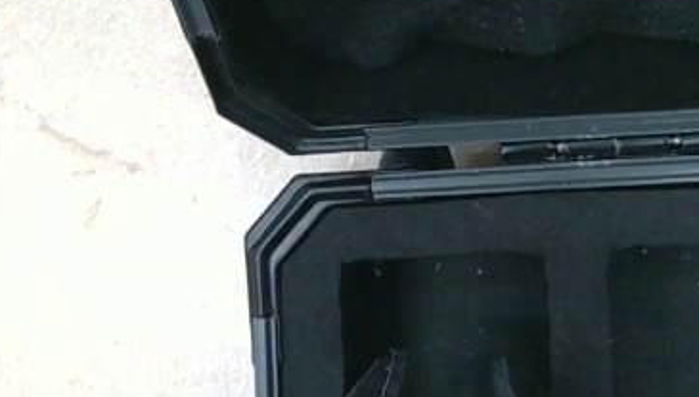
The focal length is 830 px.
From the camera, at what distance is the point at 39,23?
242mm

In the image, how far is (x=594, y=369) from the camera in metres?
0.149

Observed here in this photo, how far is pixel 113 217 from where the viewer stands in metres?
0.234

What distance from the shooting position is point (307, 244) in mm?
165

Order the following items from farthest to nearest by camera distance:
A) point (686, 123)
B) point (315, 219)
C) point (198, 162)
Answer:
point (198, 162)
point (315, 219)
point (686, 123)

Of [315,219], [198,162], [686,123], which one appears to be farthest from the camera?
[198,162]

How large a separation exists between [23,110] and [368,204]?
0.411 feet

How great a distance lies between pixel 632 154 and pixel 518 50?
0.095ft

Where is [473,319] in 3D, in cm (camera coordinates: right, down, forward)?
(2.7, 2.6, 17.8)

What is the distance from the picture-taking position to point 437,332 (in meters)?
0.180

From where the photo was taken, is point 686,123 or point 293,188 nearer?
point 686,123

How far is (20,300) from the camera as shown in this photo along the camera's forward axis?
241 millimetres

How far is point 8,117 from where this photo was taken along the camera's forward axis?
24.3cm

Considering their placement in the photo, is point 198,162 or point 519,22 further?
point 198,162

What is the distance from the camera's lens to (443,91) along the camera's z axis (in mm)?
156

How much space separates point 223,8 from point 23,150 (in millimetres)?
119

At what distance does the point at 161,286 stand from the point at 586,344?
12.2cm

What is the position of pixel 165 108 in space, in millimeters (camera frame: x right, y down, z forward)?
(-48, -24, 231)

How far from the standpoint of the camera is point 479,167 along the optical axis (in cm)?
15.9

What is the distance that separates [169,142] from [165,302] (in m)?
0.042

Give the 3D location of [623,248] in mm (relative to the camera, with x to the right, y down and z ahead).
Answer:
(51, 9, 149)

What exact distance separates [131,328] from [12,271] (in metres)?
0.038

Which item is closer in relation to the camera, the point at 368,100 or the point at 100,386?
the point at 368,100
